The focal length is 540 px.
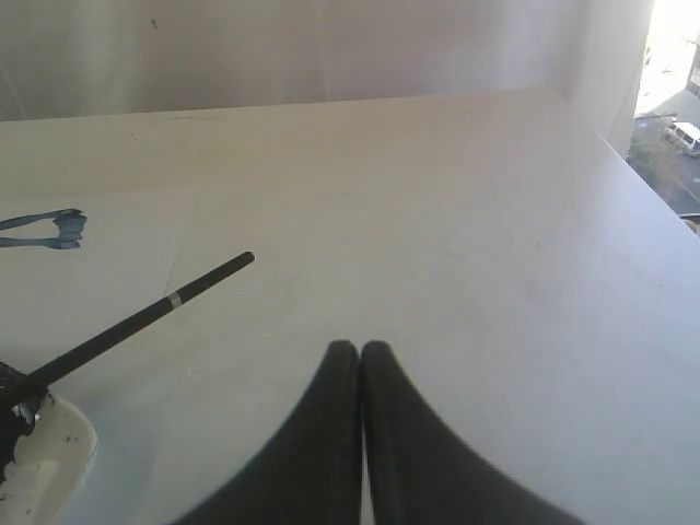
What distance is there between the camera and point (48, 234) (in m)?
0.48

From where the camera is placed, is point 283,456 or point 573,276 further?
point 573,276

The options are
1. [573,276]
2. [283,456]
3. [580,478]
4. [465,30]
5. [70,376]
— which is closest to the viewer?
[283,456]

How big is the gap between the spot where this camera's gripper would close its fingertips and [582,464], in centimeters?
21.1

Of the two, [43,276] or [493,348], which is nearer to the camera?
[493,348]

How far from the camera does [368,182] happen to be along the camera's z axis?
541 mm

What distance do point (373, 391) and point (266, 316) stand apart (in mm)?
291

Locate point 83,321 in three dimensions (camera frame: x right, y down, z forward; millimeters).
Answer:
(-185, 58, 380)

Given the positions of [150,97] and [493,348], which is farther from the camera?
[150,97]

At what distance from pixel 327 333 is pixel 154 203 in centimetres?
25.1

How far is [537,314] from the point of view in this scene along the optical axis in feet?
1.21

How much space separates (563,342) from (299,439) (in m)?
0.31

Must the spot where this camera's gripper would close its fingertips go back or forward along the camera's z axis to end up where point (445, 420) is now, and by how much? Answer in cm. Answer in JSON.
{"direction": "forward", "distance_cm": 18.0}

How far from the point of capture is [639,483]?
266 millimetres

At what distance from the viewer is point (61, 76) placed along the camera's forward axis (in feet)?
2.53

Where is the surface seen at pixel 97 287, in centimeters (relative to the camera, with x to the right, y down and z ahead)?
(-19.1, 3.7, 41.3)

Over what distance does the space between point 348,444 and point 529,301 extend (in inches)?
12.87

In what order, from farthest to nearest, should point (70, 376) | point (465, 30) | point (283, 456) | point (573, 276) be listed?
1. point (465, 30)
2. point (573, 276)
3. point (70, 376)
4. point (283, 456)

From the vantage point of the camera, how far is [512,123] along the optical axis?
0.66 meters

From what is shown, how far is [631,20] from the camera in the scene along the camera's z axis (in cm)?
71.8

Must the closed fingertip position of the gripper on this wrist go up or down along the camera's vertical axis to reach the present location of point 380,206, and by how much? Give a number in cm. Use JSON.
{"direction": "up", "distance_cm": 6.4}

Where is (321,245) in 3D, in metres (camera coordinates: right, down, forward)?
(-0.024, 0.006, 0.450)

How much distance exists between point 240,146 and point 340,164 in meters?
0.13

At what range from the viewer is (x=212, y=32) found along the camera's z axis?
0.73 meters

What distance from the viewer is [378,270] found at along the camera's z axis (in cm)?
41.7

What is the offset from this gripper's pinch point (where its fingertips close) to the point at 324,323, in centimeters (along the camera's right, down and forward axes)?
(-1.9, 2.5, 25.0)

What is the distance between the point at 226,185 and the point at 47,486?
1.067ft
